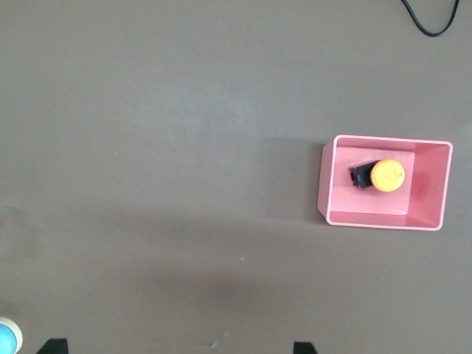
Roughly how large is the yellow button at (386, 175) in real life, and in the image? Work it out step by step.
Physical size ≈ 4.0 cm
Edge pixels: (370, 175), (404, 175)
Apparent size = 404 − 370 = 34 px
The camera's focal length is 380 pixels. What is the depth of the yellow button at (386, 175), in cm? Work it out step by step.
Depth = focal length × physical size ÷ apparent size = 380 × 4.0 ÷ 34 = 44.7 cm
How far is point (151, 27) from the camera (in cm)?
50.4
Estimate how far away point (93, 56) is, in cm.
51.0
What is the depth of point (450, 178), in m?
0.529
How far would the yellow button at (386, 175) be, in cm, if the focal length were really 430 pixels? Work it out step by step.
Depth = focal length × physical size ÷ apparent size = 430 × 4.0 ÷ 34 = 50.6 cm
